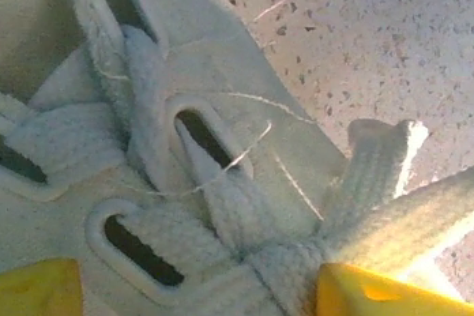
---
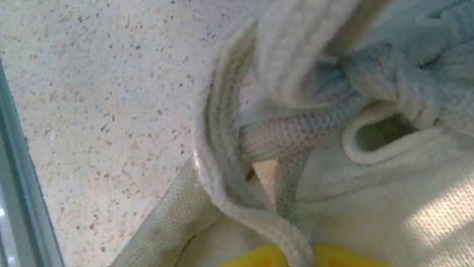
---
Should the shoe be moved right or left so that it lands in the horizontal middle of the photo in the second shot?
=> Left.
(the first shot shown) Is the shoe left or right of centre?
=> Left.
